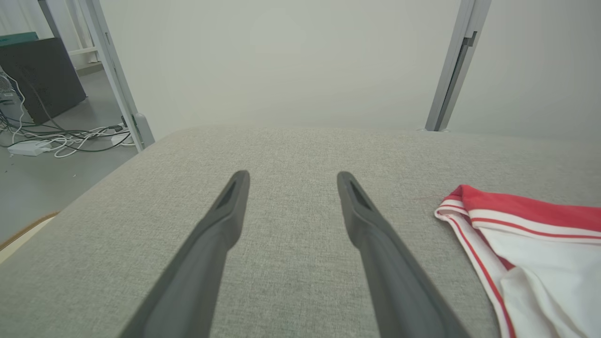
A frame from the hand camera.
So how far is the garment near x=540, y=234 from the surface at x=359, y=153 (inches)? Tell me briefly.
My estimate is 8.0 in.
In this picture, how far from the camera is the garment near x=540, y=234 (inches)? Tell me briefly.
Close to 7.3 in.
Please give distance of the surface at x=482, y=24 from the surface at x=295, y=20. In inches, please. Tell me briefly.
It comes to 18.3 in.
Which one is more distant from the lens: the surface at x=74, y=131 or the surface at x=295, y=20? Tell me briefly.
The surface at x=74, y=131.
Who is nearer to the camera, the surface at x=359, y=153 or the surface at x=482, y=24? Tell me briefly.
That would be the surface at x=359, y=153.
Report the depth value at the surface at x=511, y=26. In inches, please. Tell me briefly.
I'd say 21.0 in.
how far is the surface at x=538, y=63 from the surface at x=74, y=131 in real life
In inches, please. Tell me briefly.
My estimate is 81.9 in.
